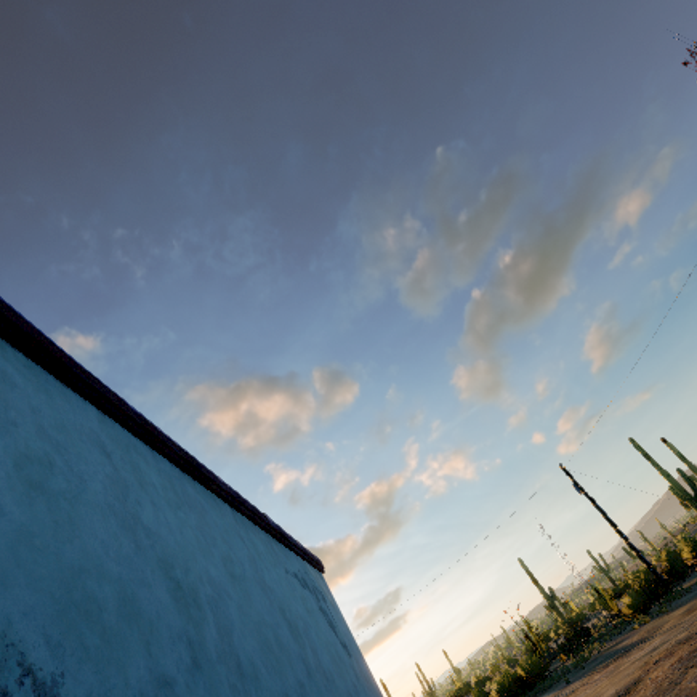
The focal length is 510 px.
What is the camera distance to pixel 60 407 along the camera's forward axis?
3.51 m

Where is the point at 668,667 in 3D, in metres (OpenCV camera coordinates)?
(6.82, 6.82, 9.93)

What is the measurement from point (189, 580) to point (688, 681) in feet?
31.1

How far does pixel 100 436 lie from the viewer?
382 centimetres

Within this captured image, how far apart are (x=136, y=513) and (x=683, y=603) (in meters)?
25.4

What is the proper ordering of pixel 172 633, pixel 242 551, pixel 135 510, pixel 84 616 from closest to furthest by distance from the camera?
pixel 84 616, pixel 172 633, pixel 135 510, pixel 242 551

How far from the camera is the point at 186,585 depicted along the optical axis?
12.0 feet

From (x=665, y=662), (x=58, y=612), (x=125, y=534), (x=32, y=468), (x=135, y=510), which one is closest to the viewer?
(x=58, y=612)

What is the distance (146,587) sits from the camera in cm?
311

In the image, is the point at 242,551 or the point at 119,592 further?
the point at 242,551

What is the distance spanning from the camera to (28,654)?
1970 mm

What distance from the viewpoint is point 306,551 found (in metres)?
8.74

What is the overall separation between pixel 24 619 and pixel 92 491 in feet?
3.95

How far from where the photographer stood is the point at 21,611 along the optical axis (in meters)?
2.08

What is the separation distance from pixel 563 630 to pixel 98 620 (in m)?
72.3

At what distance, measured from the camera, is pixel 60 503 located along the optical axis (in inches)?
111

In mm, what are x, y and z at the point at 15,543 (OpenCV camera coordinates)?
(-1455, 877, 2293)

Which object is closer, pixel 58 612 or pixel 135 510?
pixel 58 612

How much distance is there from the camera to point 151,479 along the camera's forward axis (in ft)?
13.9

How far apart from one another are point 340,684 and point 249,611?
2.40 metres

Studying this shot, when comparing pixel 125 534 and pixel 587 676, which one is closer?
pixel 125 534

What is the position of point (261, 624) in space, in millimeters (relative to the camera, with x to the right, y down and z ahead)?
(-794, 2599, 4649)

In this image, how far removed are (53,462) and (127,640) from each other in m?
1.08
